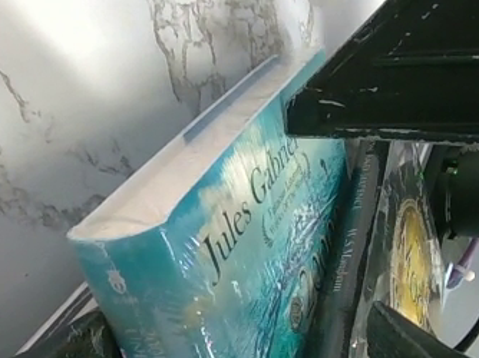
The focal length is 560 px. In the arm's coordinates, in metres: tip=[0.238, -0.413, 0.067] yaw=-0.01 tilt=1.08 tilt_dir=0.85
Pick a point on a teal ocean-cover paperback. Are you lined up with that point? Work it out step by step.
Teal ocean-cover paperback: at (202, 255)
Spot straight below the gripper: (233, 309)
Gap right in the picture ≈ -0.012 m
Gap up in the picture ≈ 0.017 m
Picture right, in the arm's axes = (cos(yaw), sin(yaw)) = (cos(-0.01), sin(-0.01)) = (1.000, -0.010)
Picture up, in the arm's axes = (-sin(yaw), cos(yaw)) = (0.010, 1.000)
Move = gap right × picture right + gap up × picture up = -0.012 × (1.000, -0.010) + 0.017 × (0.010, 1.000) = (-0.012, 0.017) m
Target = tip + move = (0.238, -0.413) + (-0.012, 0.017) = (0.226, -0.396) m
Distance to move = √((-0.012)² + 0.017²) = 0.021 m
Lined up (within 0.02 m)? 0.021 ≥ 0.02, so no
